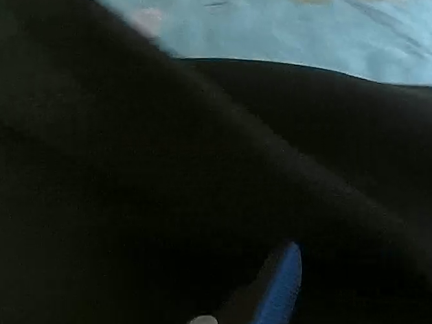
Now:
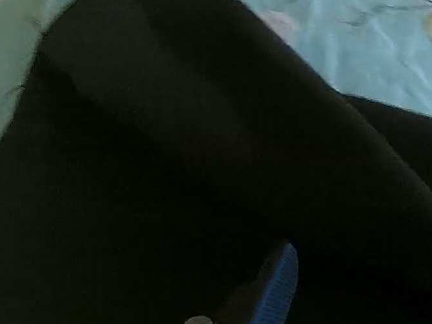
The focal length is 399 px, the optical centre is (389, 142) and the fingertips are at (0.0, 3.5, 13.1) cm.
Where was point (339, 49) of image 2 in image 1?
[204, 30]
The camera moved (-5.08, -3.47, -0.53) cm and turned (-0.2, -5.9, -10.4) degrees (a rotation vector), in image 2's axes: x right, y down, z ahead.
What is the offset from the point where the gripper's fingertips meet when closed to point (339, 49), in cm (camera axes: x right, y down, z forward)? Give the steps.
Match in image 1: (204, 30)
Lens distortion: too large to triangulate
Depth by eye ~ 25.4 cm
Right of the camera = (x - centre x) * depth / focal length = (339 - 389) * 25.4 / 399 = -3.2 cm
Down from the camera = (y - centre y) * depth / focal length = (49 - 142) * 25.4 / 399 = -5.9 cm
From the fingertips = (right, down, depth) - fingertips = (-3.2, -5.9, 25.4) - (0.0, 3.5, 13.1) = (-3.2, -9.4, 12.3) cm
Would closing now pinch that exact spot? no
